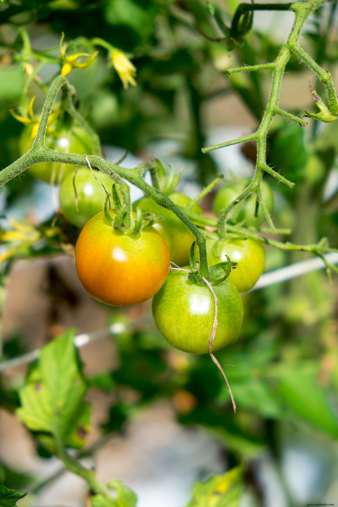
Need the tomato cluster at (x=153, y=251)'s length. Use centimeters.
about 13.5 cm
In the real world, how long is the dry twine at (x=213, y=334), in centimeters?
about 7.2 cm
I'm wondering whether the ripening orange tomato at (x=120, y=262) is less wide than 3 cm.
no
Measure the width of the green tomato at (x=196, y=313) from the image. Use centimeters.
about 4.4 cm
